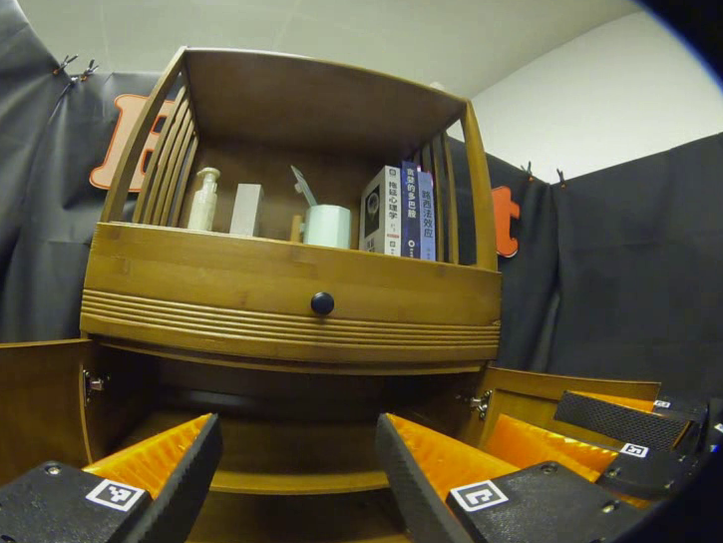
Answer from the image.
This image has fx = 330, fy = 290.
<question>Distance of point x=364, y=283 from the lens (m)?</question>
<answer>approximately 0.361 meters</answer>
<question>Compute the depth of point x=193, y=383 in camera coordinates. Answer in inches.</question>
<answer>approximately 22.8 inches</answer>
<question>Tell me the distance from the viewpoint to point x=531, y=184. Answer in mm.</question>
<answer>approximately 1053 millimeters</answer>
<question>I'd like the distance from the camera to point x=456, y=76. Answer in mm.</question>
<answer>approximately 1421 millimeters</answer>
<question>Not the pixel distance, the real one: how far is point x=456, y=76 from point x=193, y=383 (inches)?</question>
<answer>approximately 76.9 inches</answer>
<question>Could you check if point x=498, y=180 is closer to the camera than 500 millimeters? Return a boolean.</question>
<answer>false</answer>
